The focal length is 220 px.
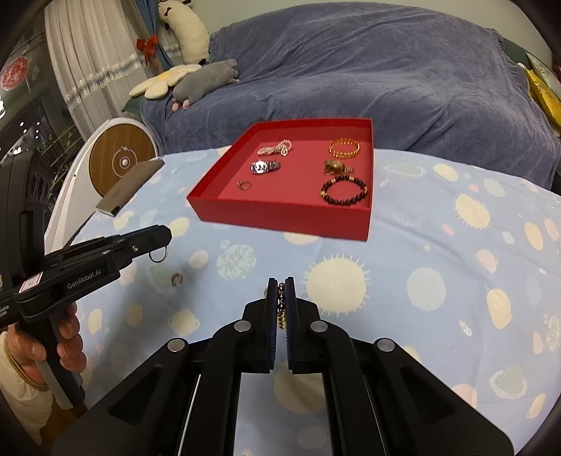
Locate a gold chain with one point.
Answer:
(281, 304)

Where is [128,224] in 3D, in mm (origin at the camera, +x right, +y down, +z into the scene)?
(-316, -7, 369)

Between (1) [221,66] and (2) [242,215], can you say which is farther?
(1) [221,66]

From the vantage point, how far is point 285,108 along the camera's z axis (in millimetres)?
758

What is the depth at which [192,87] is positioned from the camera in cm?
94.9

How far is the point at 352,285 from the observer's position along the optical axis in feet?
0.661

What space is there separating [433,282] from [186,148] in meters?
1.220

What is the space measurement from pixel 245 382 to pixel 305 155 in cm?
35.5

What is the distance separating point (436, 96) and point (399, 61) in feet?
1.190

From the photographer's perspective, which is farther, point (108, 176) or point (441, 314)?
point (108, 176)

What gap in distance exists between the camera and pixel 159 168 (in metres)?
0.507

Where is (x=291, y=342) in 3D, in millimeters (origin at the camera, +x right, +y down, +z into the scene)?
(4, 44, 75)

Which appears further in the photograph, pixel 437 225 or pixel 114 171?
pixel 114 171

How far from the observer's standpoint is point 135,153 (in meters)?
0.974

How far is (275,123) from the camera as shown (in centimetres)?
40.6

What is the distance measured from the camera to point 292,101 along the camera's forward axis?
73.5 centimetres

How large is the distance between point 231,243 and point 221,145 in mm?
847

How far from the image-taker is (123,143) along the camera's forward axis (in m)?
0.882
